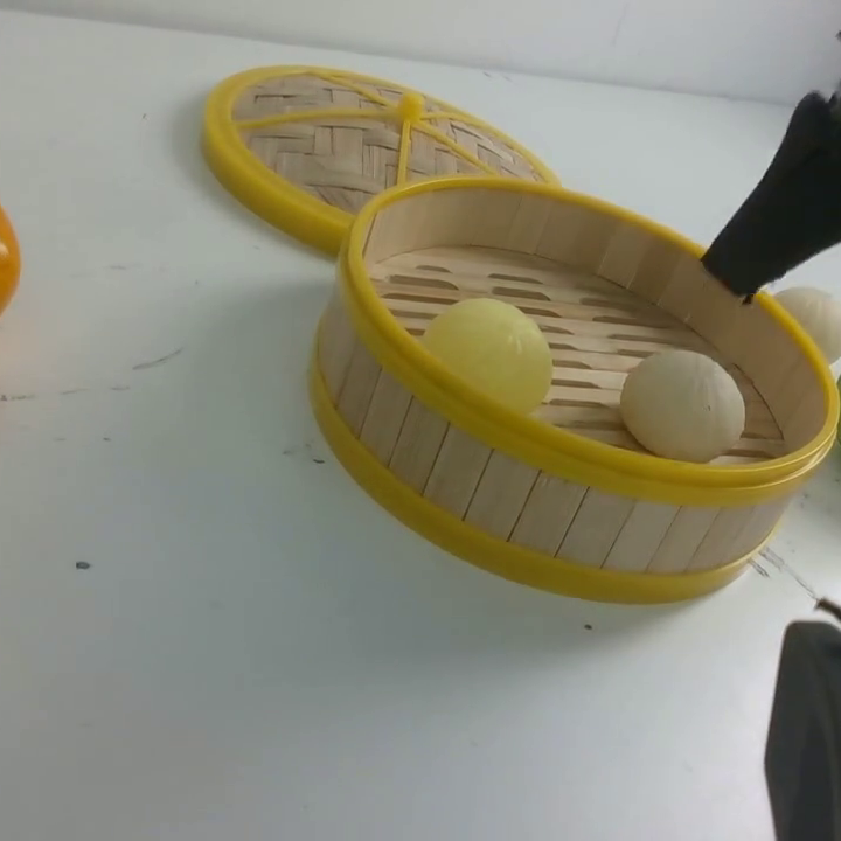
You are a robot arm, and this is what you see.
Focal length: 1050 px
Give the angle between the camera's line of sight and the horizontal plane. approx. 35°
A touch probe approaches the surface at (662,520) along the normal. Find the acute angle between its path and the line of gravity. approx. 89°
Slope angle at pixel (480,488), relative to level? approx. 87°
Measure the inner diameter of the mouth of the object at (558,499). approx. 0.206 m
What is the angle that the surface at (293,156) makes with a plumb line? approx. 76°
